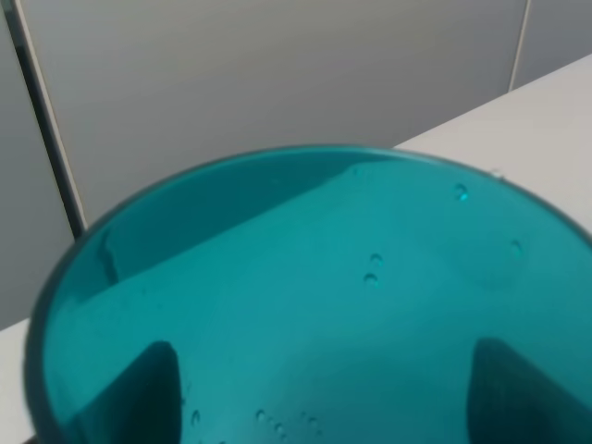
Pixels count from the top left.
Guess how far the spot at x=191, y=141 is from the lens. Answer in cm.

38.6

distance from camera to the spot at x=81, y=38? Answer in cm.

31.6

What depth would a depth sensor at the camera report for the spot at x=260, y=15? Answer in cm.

36.7

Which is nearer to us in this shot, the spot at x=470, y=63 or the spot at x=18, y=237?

spot at x=18, y=237

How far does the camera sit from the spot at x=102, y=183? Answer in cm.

36.6

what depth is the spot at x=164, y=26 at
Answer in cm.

33.7

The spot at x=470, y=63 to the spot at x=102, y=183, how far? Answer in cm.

32.1

